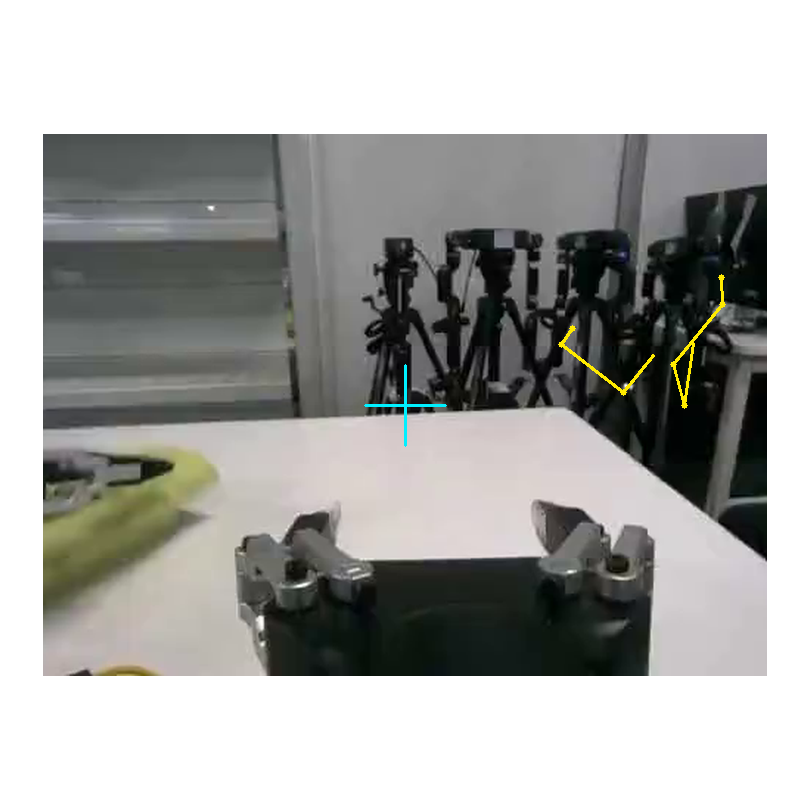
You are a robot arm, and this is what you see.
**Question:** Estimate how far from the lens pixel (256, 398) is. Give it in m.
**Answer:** 1.18 meters

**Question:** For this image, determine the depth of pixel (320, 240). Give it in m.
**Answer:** 1.63 meters

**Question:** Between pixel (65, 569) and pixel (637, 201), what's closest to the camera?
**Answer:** pixel (65, 569)

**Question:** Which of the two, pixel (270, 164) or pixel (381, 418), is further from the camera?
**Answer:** pixel (270, 164)

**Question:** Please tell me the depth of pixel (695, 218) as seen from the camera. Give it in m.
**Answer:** 1.66 meters

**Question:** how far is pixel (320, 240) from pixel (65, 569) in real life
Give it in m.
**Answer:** 1.42 meters

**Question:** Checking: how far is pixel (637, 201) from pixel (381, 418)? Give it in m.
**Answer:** 1.48 meters

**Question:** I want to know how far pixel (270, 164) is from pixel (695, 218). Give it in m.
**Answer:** 1.42 meters

